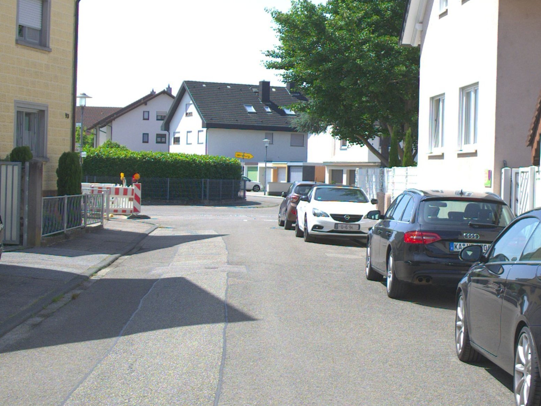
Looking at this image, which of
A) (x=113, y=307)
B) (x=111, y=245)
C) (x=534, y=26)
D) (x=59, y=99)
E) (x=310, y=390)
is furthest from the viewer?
(x=59, y=99)

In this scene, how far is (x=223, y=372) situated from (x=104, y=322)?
3.95 metres

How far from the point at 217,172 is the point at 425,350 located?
50.5 m

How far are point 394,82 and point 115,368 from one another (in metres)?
29.3

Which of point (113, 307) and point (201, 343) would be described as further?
point (113, 307)

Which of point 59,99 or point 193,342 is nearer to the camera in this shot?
point 193,342

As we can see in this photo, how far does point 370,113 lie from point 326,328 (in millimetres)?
28528

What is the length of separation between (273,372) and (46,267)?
10.4m

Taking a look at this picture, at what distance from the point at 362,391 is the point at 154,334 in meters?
3.39

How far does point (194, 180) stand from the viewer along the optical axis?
59.7m

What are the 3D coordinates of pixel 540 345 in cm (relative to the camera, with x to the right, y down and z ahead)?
(168, 88, 742)

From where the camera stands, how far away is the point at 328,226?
1131 inches

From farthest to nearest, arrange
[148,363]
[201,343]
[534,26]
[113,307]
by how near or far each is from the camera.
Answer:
[534,26]
[113,307]
[201,343]
[148,363]

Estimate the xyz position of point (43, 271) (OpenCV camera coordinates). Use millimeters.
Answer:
(-3460, 1035, 18271)

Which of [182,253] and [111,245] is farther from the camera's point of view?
[111,245]

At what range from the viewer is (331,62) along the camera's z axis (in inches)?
1500

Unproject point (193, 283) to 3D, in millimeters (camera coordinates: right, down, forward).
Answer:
(-1098, 1139, 17075)

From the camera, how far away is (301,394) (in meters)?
8.44

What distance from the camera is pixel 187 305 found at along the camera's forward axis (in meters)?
14.1

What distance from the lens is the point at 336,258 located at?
23214 mm

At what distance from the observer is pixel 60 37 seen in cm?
3149

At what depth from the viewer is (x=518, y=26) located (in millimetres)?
21737

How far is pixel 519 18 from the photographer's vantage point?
21753 mm
